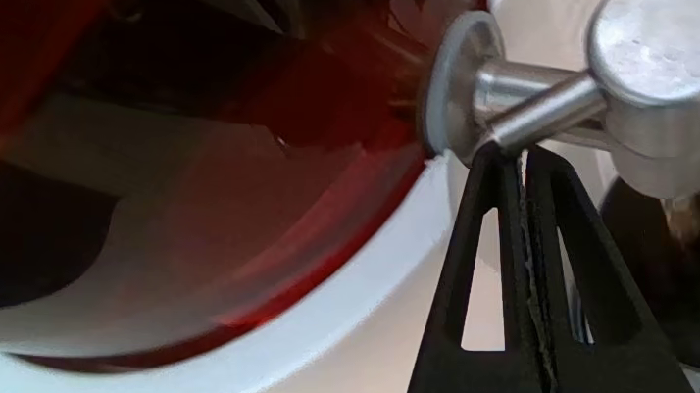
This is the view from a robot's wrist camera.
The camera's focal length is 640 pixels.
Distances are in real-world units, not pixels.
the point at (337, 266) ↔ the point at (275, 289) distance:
1.3 centimetres
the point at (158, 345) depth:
14.1 centimetres
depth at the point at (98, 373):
14.7 centimetres
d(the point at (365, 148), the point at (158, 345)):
6.0 centimetres
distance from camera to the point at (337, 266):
13.2 centimetres
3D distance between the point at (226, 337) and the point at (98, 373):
3.1 centimetres
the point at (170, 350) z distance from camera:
14.1 centimetres
